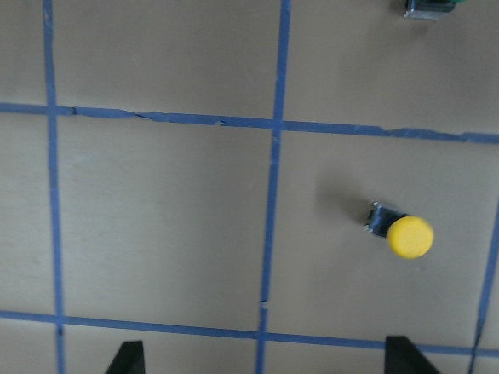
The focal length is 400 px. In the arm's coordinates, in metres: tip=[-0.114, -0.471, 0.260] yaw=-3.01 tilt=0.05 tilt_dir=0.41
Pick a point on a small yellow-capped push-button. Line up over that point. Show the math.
Small yellow-capped push-button: pixel (411, 234)
Spot straight below the gripper: (258, 227)
Offset right in the image ~ 0.138 m
Offset up in the image ~ 0.004 m
Image right, in the arm's axes = (cos(yaw), sin(yaw)) = (cos(-3.01), sin(-3.01)) = (-0.991, -0.131)
Image up, in the arm's axes = (-sin(yaw), cos(yaw)) = (0.131, -0.991)
Move = offset right * image right + offset up * image up = 0.138 * (-0.991, -0.131) + 0.004 * (0.131, -0.991) = (-0.136, -0.022) m
Target = tip + move = (-0.114, -0.471) + (-0.136, -0.022) = (-0.250, -0.493) m
Length of the move = sqrt((-0.136)**2 + (-0.022)**2) = 0.138 m
Lined up to begin with (within 0.02 m)? 0.138 >= 0.02, so no
